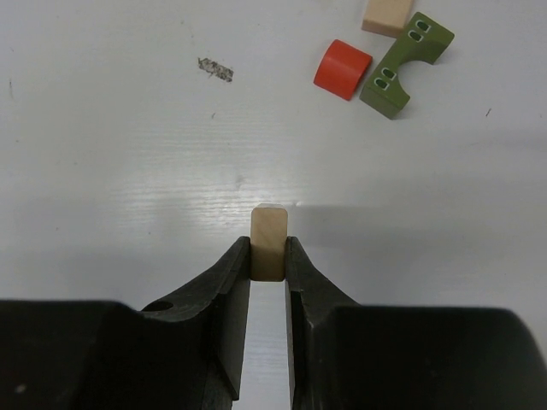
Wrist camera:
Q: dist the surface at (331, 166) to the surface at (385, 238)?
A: Close to 6.6 centimetres.
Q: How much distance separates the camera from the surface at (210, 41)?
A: Roughly 26.1 centimetres from the viewpoint.
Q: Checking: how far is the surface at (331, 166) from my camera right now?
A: Roughly 25.0 centimetres from the viewpoint.
